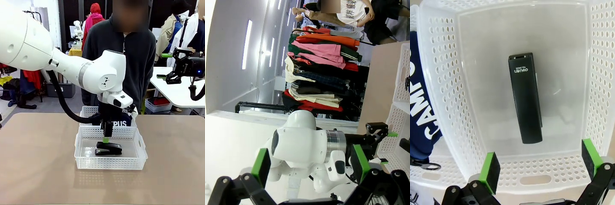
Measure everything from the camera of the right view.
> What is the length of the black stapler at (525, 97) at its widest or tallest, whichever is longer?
116 millimetres
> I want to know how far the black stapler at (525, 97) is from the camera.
185 millimetres
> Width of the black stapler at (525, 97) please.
29 millimetres
